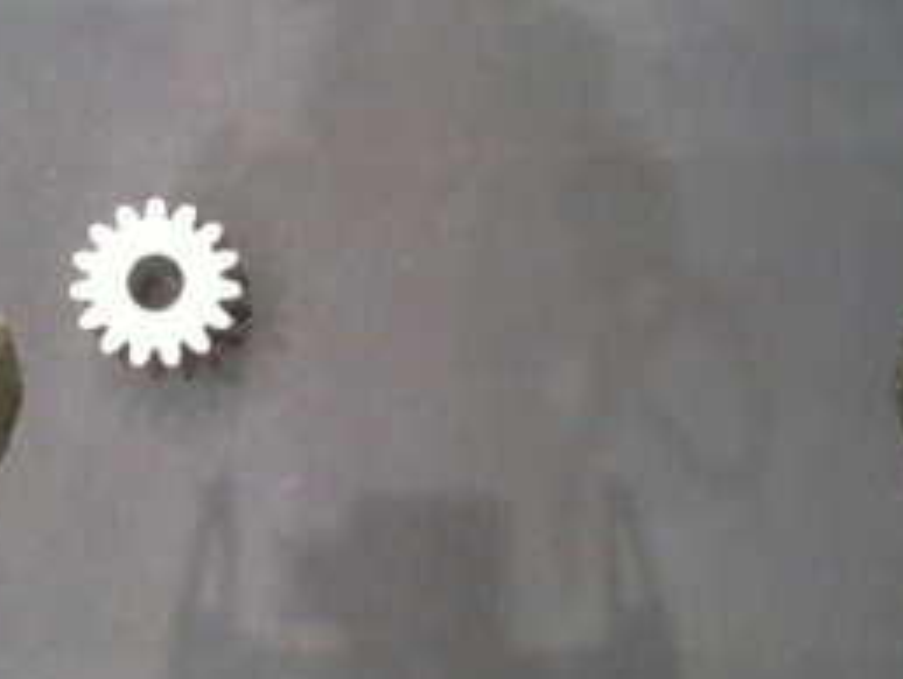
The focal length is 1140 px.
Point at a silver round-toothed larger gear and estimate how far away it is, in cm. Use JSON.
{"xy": [162, 267], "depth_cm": 29.0}
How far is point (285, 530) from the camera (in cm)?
30.3
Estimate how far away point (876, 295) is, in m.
0.306
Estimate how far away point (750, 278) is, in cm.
30.7
